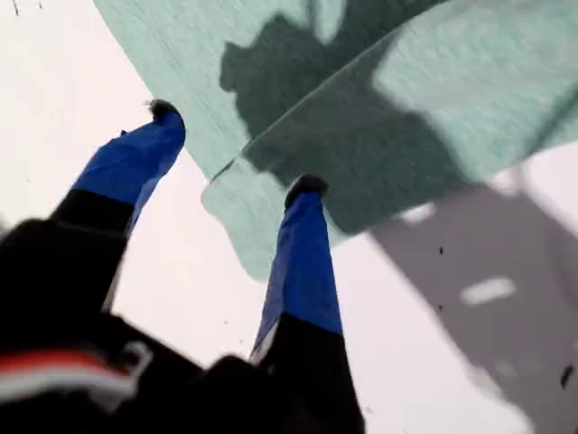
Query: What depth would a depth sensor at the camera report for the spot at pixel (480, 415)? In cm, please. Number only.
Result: 18.8
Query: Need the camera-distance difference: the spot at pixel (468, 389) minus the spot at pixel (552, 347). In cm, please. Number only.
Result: 2.9
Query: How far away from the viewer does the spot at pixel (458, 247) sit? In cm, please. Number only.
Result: 15.4
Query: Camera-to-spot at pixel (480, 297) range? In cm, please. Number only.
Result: 16.0
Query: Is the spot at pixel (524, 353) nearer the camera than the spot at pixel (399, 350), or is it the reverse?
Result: spot at pixel (524, 353)
